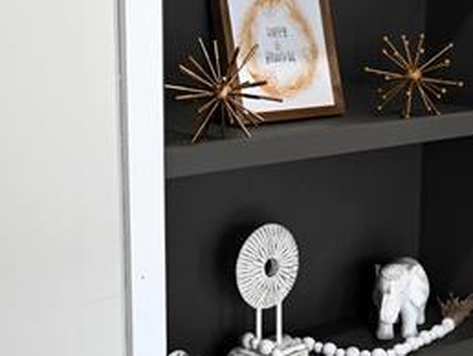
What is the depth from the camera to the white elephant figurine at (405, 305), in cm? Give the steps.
Opposite edges: (402, 258), (405, 340)
True span across the view ~ 15.8 cm
Span in the image = sqrt((405 - 402)**2 + (340 - 258)**2) = 82 px
Focal length ~ 920 px
Distance from the camera = focal length * true span / span in the image = 920 * 15.8 / 82 = 177.3 cm
